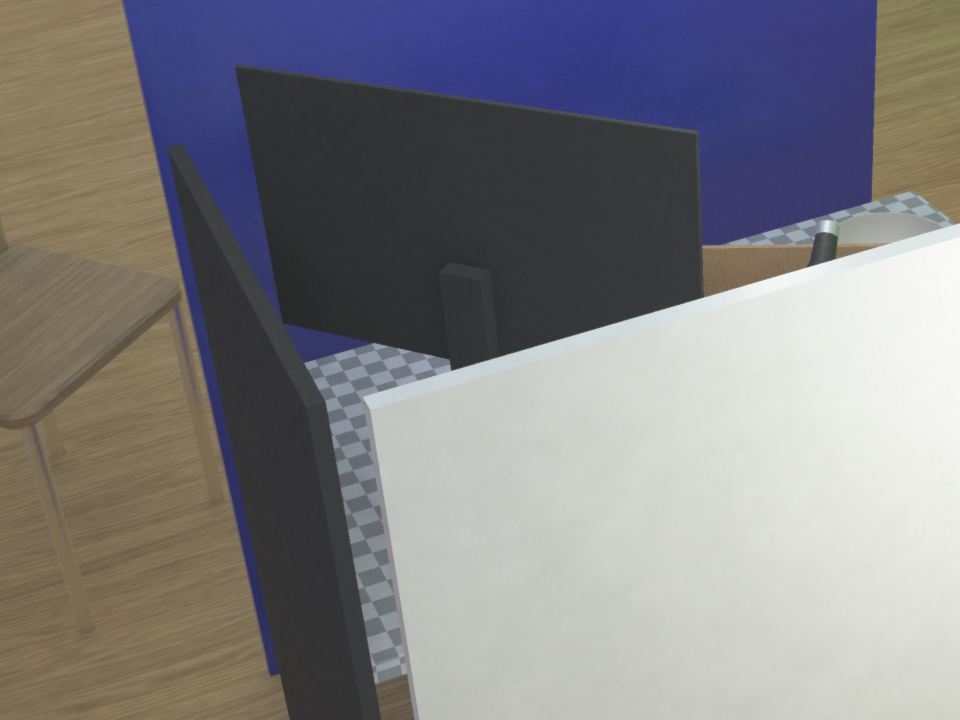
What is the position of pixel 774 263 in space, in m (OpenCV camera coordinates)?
(0.392, -0.128, 2.410)

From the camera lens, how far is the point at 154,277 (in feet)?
10.238

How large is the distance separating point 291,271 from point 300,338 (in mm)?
375

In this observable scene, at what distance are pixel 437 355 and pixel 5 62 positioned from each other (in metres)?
3.289

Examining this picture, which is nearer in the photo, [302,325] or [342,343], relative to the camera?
[302,325]

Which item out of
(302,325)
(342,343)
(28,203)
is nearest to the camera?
(302,325)

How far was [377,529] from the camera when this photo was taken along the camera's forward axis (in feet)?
7.137

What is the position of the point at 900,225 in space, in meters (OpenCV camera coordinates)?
(0.596, -0.191, 2.567)

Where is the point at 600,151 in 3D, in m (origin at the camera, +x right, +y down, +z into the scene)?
(0.129, -0.224, 1.943)

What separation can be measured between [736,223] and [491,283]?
80.3cm

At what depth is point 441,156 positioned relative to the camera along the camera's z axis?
80.76 inches

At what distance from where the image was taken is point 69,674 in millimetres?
2985

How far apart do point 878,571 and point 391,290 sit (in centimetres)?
72.5

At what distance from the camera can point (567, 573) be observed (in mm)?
1613

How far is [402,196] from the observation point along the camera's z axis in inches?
83.13

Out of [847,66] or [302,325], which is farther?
[847,66]

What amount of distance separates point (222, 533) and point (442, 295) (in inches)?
49.73

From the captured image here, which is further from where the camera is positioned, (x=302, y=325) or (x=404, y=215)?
(x=302, y=325)

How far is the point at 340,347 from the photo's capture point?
2.665m

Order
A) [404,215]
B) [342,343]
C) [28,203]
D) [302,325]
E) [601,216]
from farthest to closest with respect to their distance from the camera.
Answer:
1. [28,203]
2. [342,343]
3. [302,325]
4. [404,215]
5. [601,216]

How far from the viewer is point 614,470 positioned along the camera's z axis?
1571mm

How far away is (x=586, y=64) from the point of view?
257.4 centimetres

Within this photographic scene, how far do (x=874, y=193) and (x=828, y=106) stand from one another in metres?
1.331
